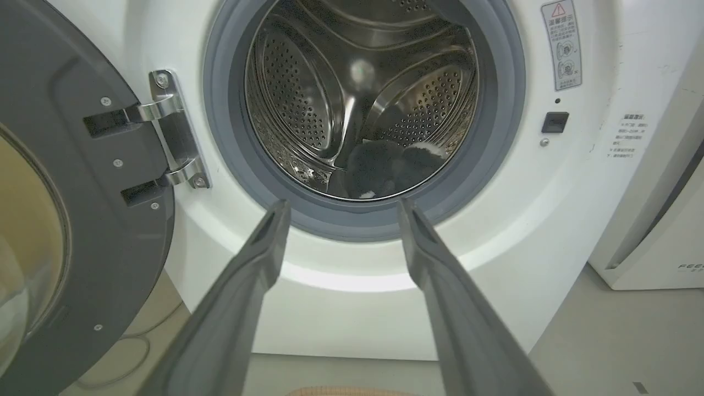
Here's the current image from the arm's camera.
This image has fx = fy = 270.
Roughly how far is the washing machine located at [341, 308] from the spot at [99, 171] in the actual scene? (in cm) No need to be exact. 36 cm
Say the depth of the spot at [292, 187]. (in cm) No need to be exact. 42 cm
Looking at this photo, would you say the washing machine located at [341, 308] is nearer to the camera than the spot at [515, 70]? No
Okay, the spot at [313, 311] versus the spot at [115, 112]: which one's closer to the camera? The spot at [115, 112]
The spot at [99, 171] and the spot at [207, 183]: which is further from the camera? The spot at [207, 183]
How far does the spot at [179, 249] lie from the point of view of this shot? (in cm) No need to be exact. 39 cm
